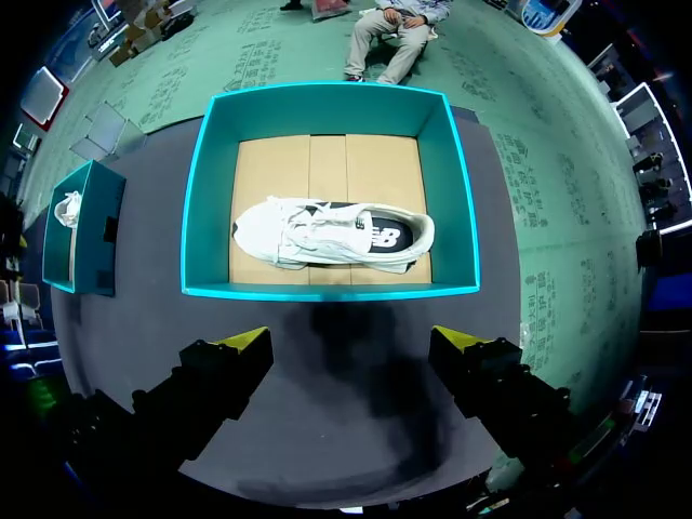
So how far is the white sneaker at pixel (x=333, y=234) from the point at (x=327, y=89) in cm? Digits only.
21.8
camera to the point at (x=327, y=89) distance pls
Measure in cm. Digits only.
27.8
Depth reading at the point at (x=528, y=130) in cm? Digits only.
143.0
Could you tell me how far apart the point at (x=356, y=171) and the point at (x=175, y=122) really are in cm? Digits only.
177.6
